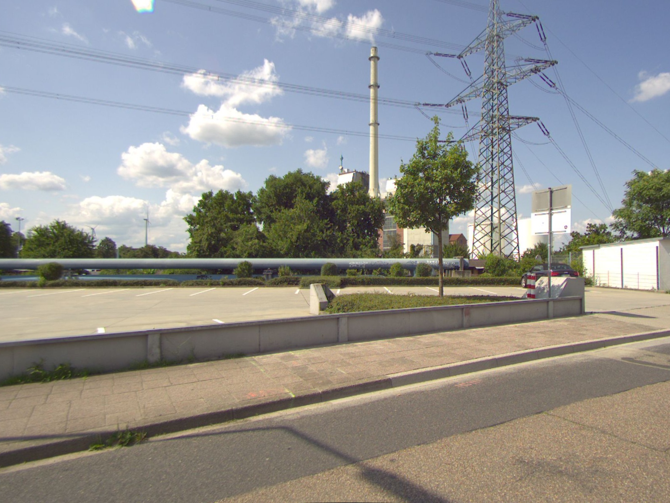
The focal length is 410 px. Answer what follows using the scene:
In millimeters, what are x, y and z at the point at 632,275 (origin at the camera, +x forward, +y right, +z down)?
(22427, 16677, 1279)

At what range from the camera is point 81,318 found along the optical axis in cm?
1132

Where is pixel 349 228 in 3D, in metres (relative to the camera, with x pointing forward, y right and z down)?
(72.76, 2.61, -3.90)

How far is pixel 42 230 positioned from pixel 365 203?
149ft

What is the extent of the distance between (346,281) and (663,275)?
1705 centimetres

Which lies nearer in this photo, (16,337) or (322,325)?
(322,325)

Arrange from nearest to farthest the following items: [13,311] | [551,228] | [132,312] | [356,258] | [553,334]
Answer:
[553,334] < [551,228] < [132,312] < [13,311] < [356,258]

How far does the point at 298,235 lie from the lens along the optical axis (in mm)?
41778

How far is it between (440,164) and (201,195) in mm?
75100

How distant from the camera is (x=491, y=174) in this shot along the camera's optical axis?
68.1 meters

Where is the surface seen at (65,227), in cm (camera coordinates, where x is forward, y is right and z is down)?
(5659, -3588, -311)

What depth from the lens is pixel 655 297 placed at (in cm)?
1446

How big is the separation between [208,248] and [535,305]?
35947mm

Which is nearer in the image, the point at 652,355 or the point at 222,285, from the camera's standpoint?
the point at 652,355

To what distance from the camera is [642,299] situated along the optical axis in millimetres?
13908

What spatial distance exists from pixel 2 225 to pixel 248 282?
68794mm

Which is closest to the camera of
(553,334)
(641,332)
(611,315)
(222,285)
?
(553,334)

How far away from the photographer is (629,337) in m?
8.07

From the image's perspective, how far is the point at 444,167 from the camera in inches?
402

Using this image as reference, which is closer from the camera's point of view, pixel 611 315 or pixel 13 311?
pixel 611 315

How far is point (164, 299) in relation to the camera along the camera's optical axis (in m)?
16.9

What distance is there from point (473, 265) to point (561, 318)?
37994mm

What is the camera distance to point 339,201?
223 ft
